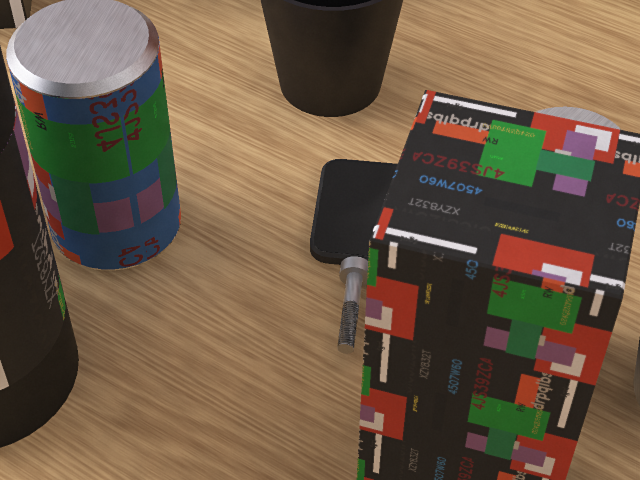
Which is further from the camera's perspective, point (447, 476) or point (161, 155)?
point (161, 155)

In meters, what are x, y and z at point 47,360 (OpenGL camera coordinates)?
(-0.117, -0.052, -0.510)

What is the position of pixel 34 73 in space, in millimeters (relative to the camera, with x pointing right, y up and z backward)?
(-120, 70, -502)

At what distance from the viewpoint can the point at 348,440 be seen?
0.526 meters

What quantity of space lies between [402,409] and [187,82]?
329 millimetres

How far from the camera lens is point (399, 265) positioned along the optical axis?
0.350 meters

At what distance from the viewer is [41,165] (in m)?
0.542

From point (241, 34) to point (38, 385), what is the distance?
0.918 feet

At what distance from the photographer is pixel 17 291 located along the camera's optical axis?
467mm

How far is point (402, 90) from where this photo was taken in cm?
67.7

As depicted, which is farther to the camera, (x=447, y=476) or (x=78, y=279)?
(x=78, y=279)

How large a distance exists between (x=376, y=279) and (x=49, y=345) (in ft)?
0.661

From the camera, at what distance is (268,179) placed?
2.069 ft

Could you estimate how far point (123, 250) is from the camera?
22.61 inches

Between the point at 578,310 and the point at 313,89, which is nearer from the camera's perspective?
the point at 578,310

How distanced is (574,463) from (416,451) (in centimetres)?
12.5

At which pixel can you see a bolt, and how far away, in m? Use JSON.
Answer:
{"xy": [351, 301], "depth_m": 0.563}

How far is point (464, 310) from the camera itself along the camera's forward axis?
356 mm
